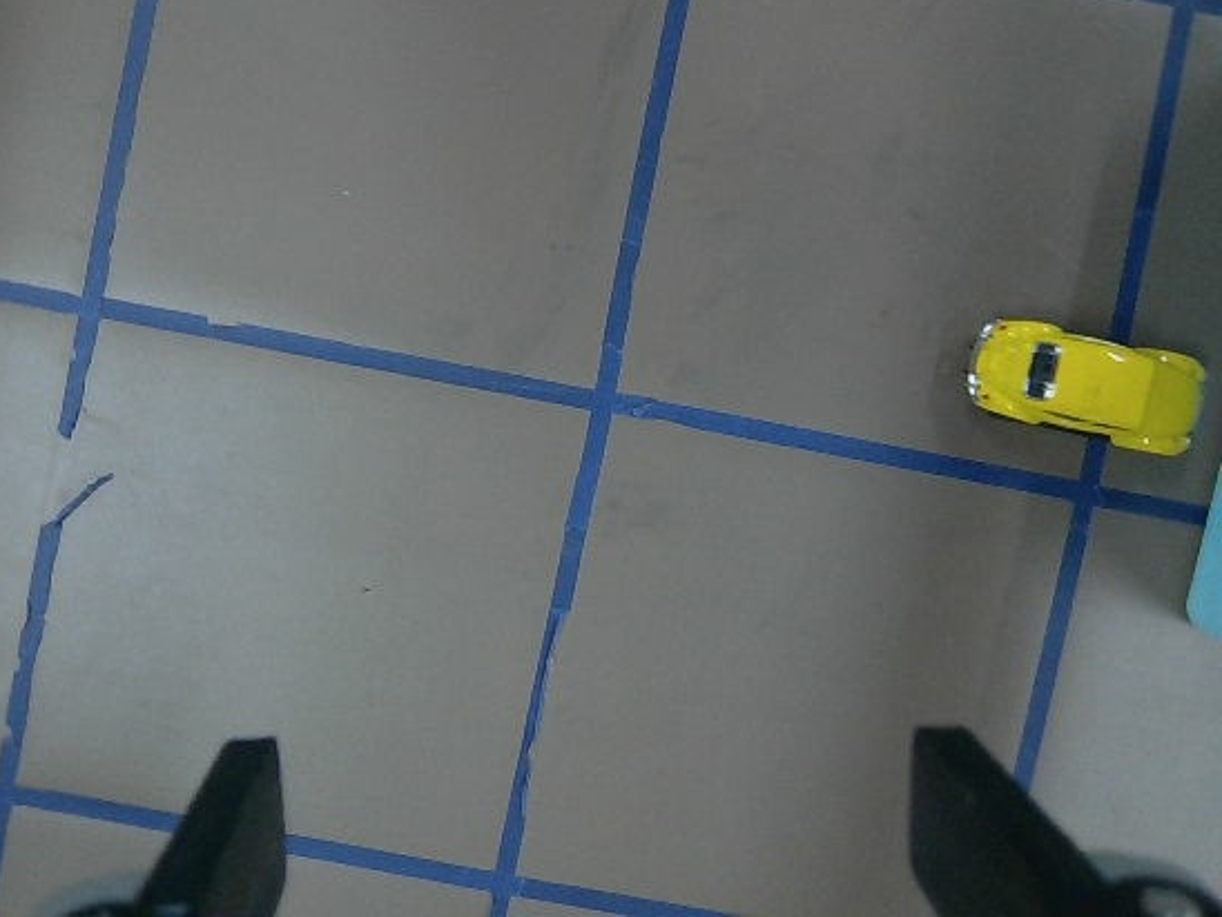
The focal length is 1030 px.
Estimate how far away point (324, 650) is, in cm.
49.8
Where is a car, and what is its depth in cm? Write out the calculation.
Location: (1035, 371)
Edges: (1074, 429), (1095, 340)
Apparent span = √((1095 - 1074)² + (429 - 340)²) = 91 px
Real span ≈ 4.1 cm
Distance from the camera = focal length · real span / apparent span = 1030 · 4.1 / 91 = 46.4 cm
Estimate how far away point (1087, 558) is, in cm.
50.2
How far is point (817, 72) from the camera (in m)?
0.487
